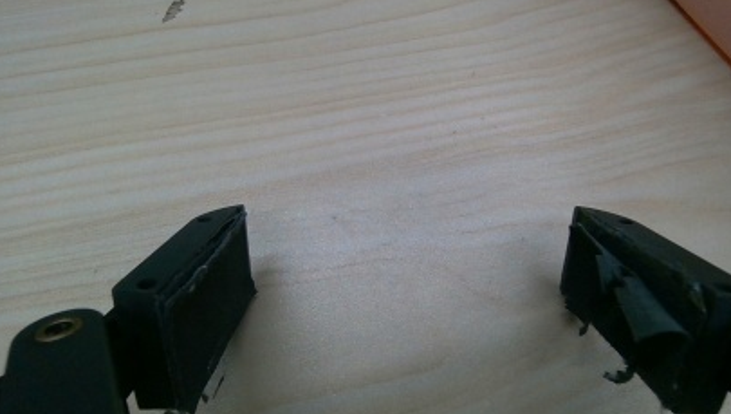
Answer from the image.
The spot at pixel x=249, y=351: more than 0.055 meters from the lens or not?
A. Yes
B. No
A. Yes
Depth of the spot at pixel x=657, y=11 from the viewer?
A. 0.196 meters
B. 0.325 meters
A. 0.196 meters
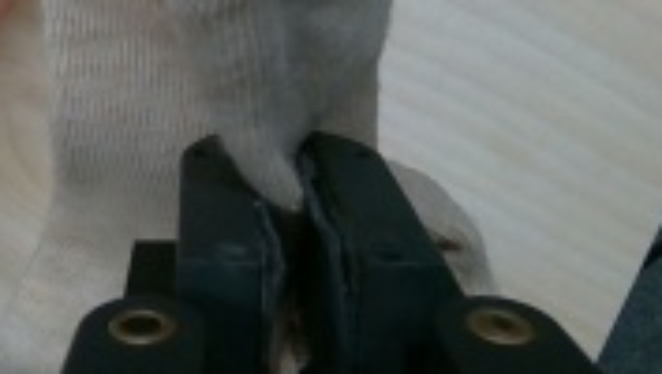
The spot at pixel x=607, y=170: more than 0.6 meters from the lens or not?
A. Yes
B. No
B. No
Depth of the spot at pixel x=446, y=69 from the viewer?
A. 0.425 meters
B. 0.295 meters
B. 0.295 meters
